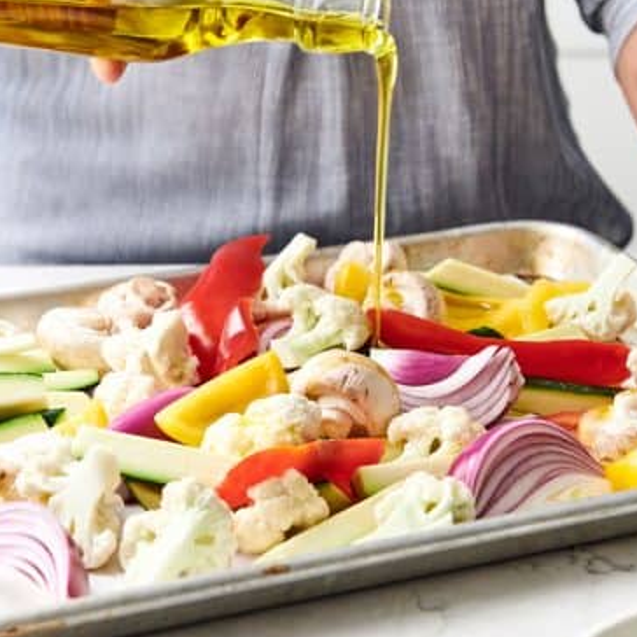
The cauliflower floret at pixel (265, 426) — depth?
1. 1.024 metres 2. 0.565 metres
Answer: 1
The red onion slice at pixel (522, 464) — depth?
1. 0.662 metres 2. 0.439 metres 3. 0.997 metres 4. 0.292 metres
Answer: 3
The yellow bell pepper strip at pixel (506, 310) — depth?
1. 1.210 metres 2. 5.658 metres 3. 12.235 metres 4. 2.616 metres
Answer: 1
